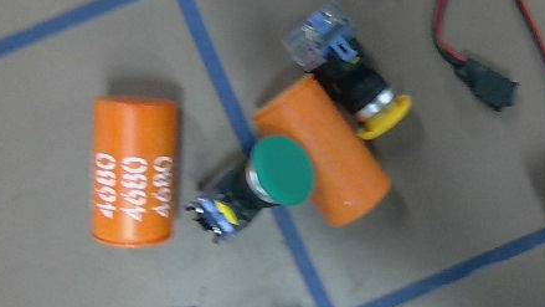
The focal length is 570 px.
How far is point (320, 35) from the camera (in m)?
0.35
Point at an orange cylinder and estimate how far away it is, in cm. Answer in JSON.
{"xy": [351, 183], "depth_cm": 33.6}
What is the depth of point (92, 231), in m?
0.36
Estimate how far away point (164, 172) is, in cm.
34.4
